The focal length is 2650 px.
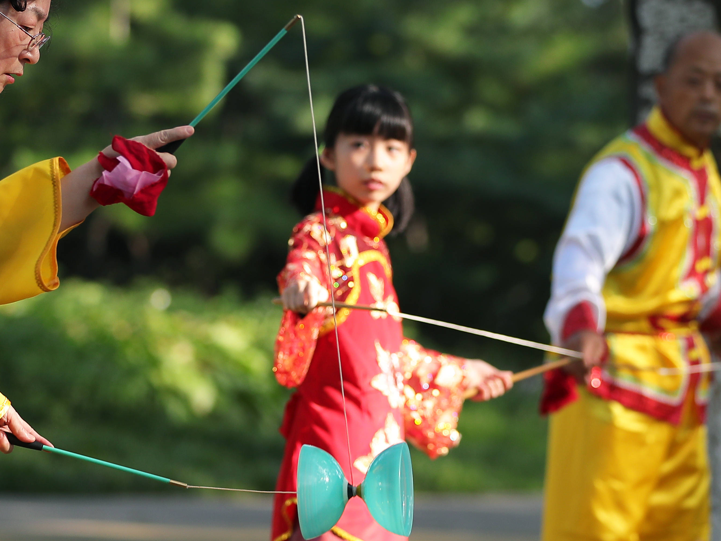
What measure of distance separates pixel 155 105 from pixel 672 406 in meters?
31.1

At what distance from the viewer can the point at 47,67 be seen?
3592 cm

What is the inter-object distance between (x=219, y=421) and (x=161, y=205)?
13647 mm

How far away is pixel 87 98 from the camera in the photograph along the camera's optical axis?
37.6 meters

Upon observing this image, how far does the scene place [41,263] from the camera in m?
4.01

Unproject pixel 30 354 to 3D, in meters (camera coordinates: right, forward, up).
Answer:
(-3.28, 26.24, -0.83)

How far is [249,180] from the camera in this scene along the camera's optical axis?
41217mm

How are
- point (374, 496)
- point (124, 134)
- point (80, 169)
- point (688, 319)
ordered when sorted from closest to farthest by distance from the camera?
point (80, 169)
point (374, 496)
point (688, 319)
point (124, 134)

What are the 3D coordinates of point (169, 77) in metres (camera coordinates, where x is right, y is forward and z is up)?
(-2.71, 37.69, 2.75)

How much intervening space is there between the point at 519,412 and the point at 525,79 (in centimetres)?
933

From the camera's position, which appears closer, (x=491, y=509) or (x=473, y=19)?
(x=491, y=509)

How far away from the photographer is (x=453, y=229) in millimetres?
46008

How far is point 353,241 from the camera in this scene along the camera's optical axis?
6542 millimetres

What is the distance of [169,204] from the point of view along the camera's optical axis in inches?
1557

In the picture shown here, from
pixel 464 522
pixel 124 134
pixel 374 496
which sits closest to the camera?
pixel 374 496

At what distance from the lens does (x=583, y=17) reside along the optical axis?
1933 inches

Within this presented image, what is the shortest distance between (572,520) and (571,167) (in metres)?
35.3

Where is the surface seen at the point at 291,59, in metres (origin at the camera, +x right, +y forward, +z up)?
(-1.11, 42.61, 3.38)

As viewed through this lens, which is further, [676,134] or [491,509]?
[491,509]

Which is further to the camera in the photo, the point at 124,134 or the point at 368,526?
the point at 124,134

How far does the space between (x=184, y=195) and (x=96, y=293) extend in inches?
369

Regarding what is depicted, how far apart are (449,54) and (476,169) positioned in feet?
8.98

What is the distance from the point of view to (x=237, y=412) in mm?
27333
